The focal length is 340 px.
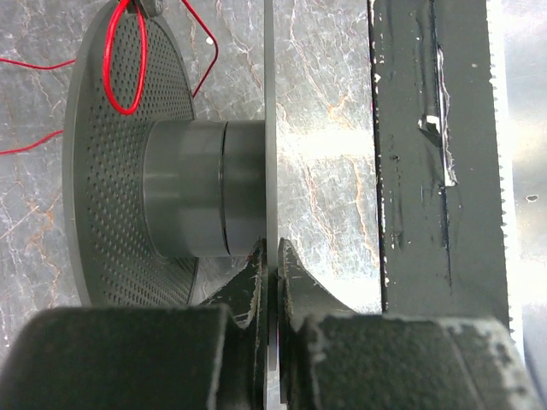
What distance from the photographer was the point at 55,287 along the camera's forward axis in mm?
293

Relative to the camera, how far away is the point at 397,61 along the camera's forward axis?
1.038 feet

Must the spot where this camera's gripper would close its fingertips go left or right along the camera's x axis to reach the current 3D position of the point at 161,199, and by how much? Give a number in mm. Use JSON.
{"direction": "left", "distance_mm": 54}

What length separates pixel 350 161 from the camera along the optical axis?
0.311 m

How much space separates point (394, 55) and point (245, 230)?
0.248 m

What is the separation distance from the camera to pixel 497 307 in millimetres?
307

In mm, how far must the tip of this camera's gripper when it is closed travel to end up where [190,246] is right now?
52

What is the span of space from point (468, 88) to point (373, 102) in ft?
0.307

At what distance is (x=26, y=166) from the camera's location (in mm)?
297

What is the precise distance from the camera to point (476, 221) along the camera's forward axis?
310 mm

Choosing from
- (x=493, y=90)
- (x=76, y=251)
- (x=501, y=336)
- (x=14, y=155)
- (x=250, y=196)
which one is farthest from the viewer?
(x=493, y=90)

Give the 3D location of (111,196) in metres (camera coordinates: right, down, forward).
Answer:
(-0.066, -0.004, 0.132)

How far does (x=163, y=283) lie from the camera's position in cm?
18.8

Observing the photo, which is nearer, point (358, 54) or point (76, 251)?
point (76, 251)

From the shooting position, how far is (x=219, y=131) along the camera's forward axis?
6.77 inches

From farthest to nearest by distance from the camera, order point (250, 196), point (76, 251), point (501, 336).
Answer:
1. point (250, 196)
2. point (76, 251)
3. point (501, 336)

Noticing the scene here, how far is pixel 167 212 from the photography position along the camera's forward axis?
0.164m

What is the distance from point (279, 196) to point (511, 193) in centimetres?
22.0

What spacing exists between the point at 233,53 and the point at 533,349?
1.290 ft

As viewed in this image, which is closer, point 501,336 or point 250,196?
point 501,336

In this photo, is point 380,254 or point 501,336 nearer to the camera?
point 501,336

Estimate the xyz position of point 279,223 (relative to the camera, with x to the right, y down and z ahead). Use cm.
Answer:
(0.0, 1.6, 30.5)

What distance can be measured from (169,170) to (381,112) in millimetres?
225

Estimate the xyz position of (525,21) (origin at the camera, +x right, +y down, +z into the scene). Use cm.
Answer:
(23.9, -17.9, 32.3)

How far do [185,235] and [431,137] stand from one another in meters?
0.250

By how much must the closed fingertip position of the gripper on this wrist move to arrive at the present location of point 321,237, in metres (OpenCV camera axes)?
(0.042, 0.009, 0.157)

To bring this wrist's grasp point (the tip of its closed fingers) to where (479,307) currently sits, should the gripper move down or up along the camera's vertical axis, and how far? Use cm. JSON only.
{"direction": "down", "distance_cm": 7.5}
